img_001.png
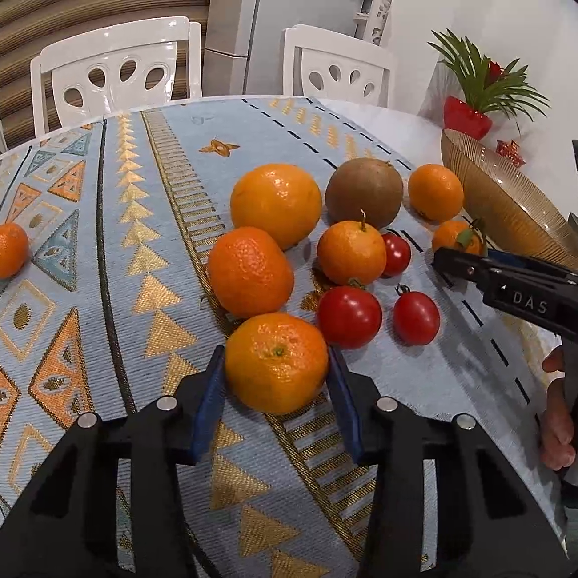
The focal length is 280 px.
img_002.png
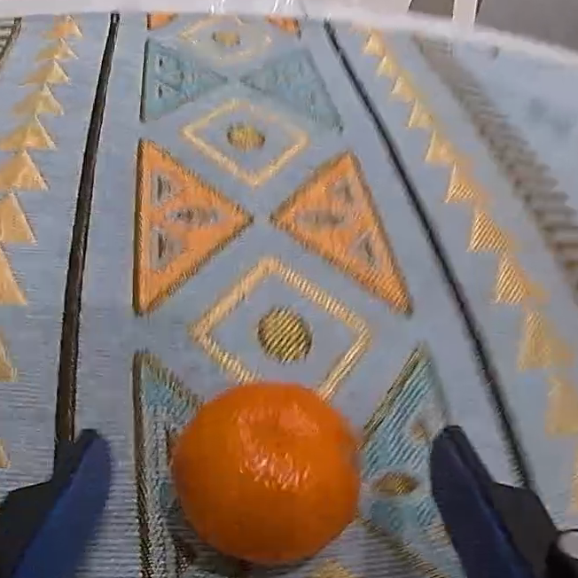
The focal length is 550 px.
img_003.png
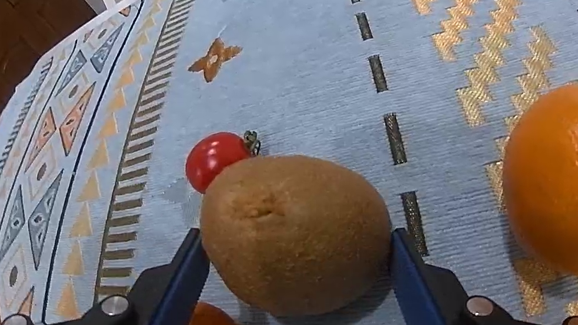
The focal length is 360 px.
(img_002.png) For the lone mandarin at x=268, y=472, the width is 41 mm.
